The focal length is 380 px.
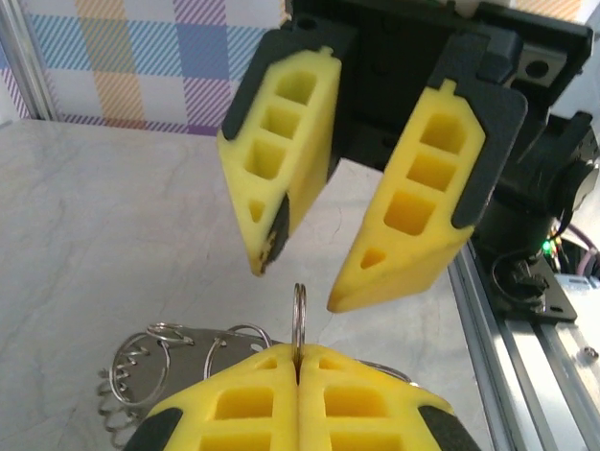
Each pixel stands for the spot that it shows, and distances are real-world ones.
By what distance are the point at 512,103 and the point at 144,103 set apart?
29.10 inches

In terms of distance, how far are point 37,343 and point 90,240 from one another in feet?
0.442

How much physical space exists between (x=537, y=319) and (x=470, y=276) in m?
0.067

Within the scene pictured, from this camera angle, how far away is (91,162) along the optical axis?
0.548 meters

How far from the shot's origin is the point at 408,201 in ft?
0.316

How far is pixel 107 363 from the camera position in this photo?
0.923 ft

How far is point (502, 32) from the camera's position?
0.107 metres

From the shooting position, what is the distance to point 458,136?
9.9 cm

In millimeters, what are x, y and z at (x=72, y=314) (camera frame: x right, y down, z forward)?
(-195, 76, 317)

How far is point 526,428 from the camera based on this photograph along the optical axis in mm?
254

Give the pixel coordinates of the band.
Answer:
(177, 352)

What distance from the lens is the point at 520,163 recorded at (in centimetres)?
31.9

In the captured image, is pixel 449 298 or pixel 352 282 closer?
pixel 352 282

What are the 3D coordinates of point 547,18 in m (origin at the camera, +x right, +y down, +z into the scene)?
(0.073, -0.061, 0.111)

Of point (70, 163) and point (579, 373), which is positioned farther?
point (70, 163)

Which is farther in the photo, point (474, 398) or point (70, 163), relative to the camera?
point (70, 163)

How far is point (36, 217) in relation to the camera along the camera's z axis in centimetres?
43.0

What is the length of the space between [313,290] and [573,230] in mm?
316
